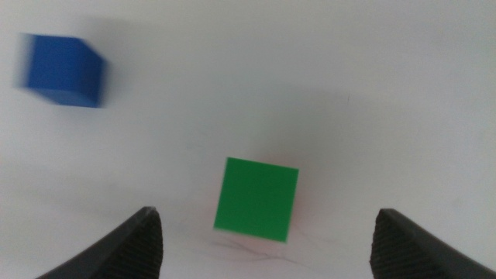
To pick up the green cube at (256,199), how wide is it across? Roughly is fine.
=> 5 cm
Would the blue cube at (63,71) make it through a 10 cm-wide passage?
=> yes
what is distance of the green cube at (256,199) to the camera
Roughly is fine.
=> Around 24 cm.
